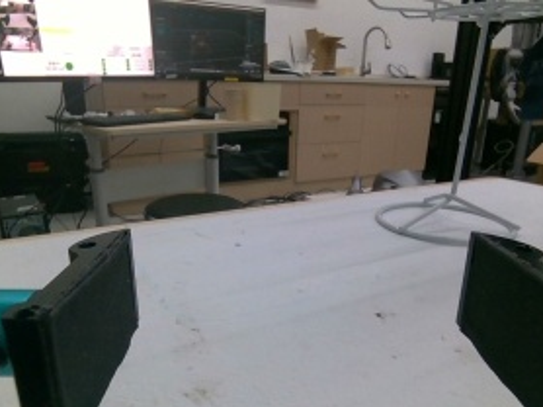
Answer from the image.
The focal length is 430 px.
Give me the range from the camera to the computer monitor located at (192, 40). Roughly 171.6 centimeters from the viewpoint.
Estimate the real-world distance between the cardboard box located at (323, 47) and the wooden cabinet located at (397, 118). Approximately 65.8 centimeters.
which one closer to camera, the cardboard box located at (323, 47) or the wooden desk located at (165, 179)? The wooden desk is closest.
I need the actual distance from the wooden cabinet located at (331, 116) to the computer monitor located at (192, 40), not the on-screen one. The distance is about 107.2 centimeters.
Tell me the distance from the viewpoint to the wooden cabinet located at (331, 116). I'd say 252.0 centimeters.
